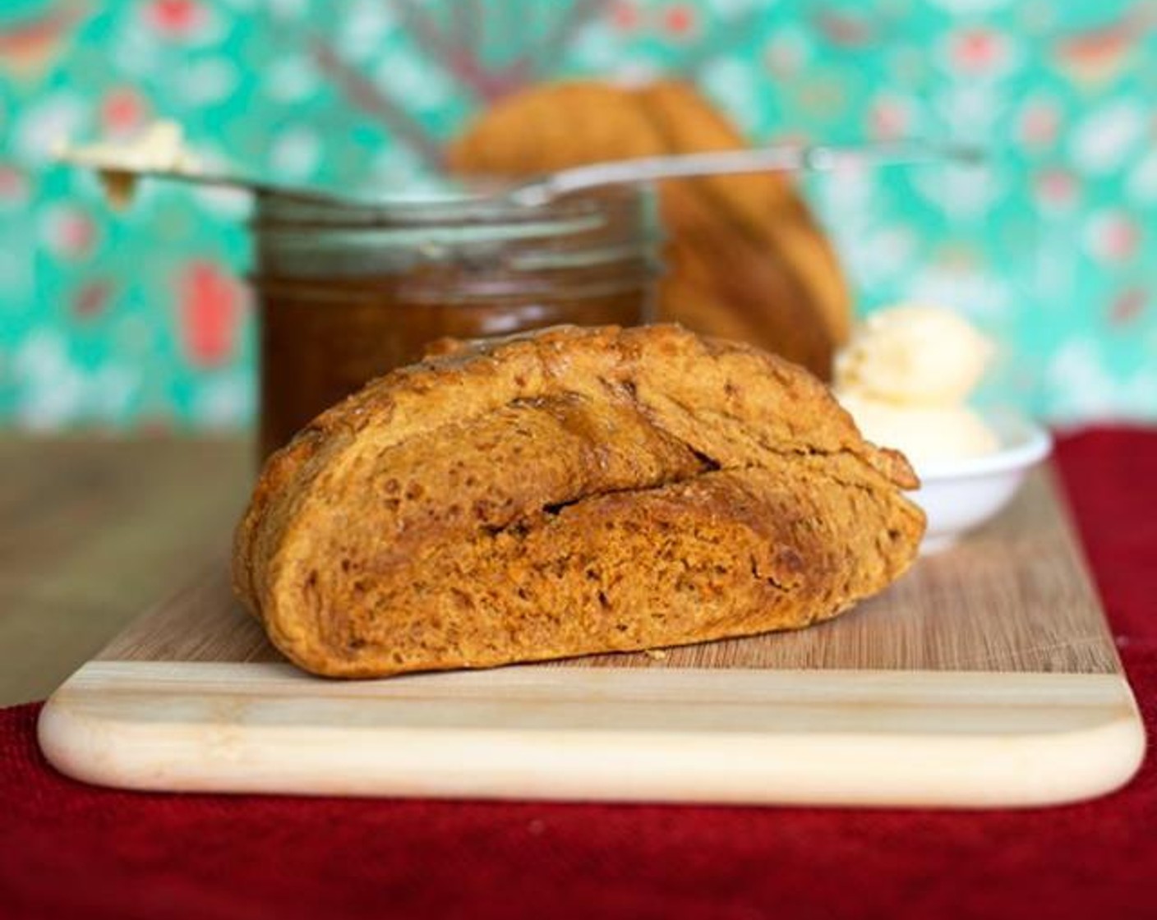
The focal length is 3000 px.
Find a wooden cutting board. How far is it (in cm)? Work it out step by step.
Pixel: (655, 721)
Edges: (39, 729), (1125, 681)
Size in pixels = √((1125 - 39)² + (729 - 681)²) = 1087 px
Physical size ≈ 17.7 cm
Depth = focal length × physical size / size in pixels = 3000 × 17.7 / 1087 = 48.9 cm
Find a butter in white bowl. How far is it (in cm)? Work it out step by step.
Pixel: (936, 416)
Edges: (878, 311), (994, 512)
Size in pixels = √((994 - 878)² + (512 - 311)²) = 232 px
Physical size ≈ 4.7 cm
Depth = focal length × physical size / size in pixels = 3000 × 4.7 / 232 = 60.8 cm
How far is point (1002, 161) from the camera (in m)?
0.852
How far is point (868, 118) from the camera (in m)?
0.854
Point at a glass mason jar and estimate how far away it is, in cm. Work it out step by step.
Pixel: (431, 283)
Edges: (261, 322), (657, 235)
Size in pixels = √((657 - 261)² + (322 - 235)²) = 405 px
Physical size ≈ 8.3 cm
Depth = focal length × physical size / size in pixels = 3000 × 8.3 / 405 = 61.5 cm
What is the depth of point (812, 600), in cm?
53.3
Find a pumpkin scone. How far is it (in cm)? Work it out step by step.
Pixel: (567, 506)
Edges: (238, 538), (910, 473)
Size in pixels = √((910 - 238)² + (538 - 473)²) = 675 px
Physical size ≈ 11.7 cm
Depth = focal length × physical size / size in pixels = 3000 × 11.7 / 675 = 52.0 cm
